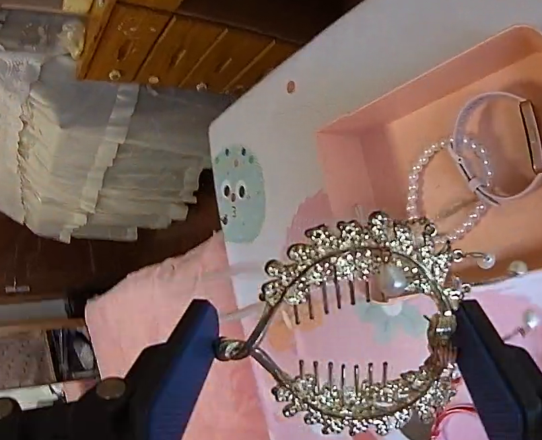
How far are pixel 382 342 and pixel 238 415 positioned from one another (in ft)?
1.93

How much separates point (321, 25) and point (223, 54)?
34.3 centimetres

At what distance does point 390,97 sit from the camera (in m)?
0.25

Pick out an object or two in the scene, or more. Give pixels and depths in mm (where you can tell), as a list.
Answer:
- white watch [507,144]: 221 mm
- pearl bracelet [433,181]

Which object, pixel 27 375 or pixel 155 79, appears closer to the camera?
pixel 155 79

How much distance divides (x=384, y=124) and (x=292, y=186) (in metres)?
0.13

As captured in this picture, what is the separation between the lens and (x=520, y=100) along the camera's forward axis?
193 mm

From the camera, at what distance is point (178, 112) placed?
4.401 ft

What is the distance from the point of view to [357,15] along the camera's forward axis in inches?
12.41

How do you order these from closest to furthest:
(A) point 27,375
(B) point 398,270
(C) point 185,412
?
(C) point 185,412 → (B) point 398,270 → (A) point 27,375

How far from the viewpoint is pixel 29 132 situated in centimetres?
125.6

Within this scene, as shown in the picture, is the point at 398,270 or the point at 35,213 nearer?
the point at 398,270

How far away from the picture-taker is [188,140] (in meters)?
1.38

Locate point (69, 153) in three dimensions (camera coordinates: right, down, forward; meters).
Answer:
(-0.713, -0.220, 1.305)

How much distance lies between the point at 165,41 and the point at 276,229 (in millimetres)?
807

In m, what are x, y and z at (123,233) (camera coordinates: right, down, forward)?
(-0.945, 0.091, 2.517)

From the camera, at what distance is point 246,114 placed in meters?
0.46

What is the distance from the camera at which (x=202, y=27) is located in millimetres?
978
